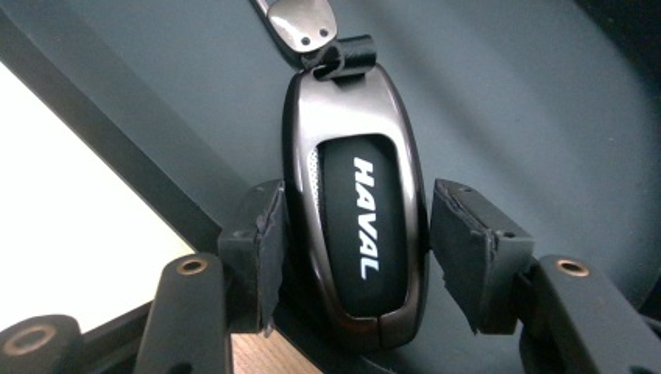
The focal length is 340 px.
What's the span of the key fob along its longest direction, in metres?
Estimated 0.071 m.
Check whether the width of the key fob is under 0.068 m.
Yes.
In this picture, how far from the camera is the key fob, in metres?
Close to 0.087 m.
